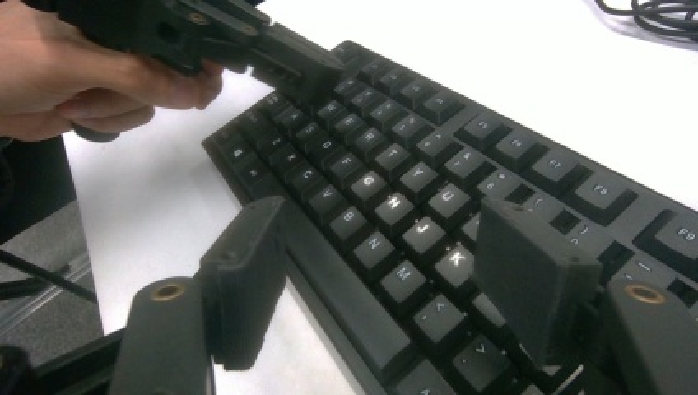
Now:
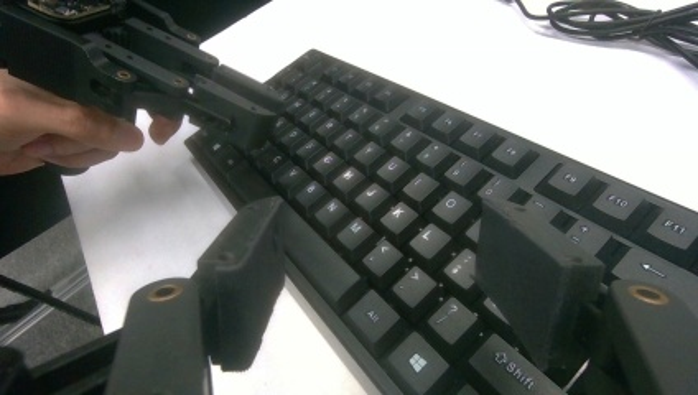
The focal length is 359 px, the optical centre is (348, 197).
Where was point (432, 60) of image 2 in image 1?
[485, 58]
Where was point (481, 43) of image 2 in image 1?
[545, 41]
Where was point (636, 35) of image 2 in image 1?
out of view
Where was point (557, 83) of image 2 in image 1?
[643, 94]
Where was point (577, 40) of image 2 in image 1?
[666, 41]
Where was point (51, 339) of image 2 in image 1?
[68, 314]
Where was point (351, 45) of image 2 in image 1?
[390, 36]
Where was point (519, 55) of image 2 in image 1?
[593, 57]
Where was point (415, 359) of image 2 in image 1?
out of view
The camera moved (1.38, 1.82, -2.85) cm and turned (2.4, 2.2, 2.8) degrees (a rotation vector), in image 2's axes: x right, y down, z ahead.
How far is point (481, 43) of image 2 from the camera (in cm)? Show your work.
In image 1: (545, 41)
Lens distortion: small
Corrected for the turn = (545, 41) rotated by (-2.4, -2.2, -2.8) degrees = (517, 53)
Parallax in x = 517 - 481 = 36 px
Pixels from centre = 517 - 348 = 169 px
Depth = (focal length * move right - pixels from centre * move ahead) / parallax = (359 * 1.38 - 169 * (-2.85)) / 36 = (495.42 - (-481.65)) / 36 = 977.07 / 36 = 27.1 cm
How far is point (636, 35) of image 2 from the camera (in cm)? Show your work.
In image 1: out of view, so can't triangulate
Estimated depth ≈ 21.9 cm
